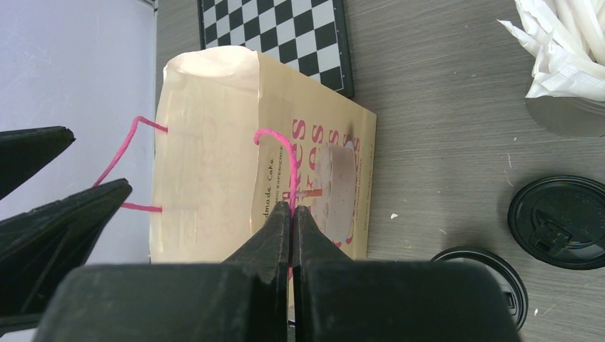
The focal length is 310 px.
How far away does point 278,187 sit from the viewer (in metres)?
0.24

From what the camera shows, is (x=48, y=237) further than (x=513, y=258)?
No

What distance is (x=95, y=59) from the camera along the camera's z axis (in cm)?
71.4

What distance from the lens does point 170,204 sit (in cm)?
28.7

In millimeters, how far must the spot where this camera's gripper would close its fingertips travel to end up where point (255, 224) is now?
80

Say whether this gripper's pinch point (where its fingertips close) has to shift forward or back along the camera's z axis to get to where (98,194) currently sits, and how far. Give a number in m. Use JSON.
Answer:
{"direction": "forward", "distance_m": 0.020}

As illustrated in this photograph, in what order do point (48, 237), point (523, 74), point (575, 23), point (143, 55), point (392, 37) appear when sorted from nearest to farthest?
point (48, 237) → point (575, 23) → point (523, 74) → point (392, 37) → point (143, 55)

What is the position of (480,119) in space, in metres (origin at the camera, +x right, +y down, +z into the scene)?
(0.221, -0.067, 0.372)

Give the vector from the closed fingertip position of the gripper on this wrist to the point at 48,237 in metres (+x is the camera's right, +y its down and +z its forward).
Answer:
(-0.122, 0.014, 0.003)

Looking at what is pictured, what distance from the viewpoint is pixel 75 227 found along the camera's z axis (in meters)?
0.17

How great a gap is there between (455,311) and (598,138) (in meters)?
0.41

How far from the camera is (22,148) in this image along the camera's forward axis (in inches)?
7.04

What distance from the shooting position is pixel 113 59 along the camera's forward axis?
74.9cm

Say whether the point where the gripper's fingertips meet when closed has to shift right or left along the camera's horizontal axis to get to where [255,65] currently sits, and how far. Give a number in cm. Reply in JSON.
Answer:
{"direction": "left", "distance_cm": 2.8}

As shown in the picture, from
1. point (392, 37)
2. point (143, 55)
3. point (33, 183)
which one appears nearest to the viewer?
point (392, 37)

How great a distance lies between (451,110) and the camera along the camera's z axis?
1.279ft

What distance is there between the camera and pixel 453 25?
1.280 ft

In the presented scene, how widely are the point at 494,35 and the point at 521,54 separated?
3.8cm

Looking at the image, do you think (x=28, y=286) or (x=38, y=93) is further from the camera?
(x=38, y=93)

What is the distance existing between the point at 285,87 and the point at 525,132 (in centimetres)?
28.9

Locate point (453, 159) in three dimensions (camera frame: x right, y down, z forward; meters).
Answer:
(0.195, -0.020, 0.387)

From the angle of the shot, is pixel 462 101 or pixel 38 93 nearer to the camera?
pixel 462 101

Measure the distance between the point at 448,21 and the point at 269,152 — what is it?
32.5 cm

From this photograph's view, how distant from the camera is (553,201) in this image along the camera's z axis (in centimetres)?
31.3

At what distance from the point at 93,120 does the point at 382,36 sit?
659mm

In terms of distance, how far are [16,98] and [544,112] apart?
857 mm

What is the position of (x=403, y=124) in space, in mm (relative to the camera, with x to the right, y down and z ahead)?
(144, -69, 423)
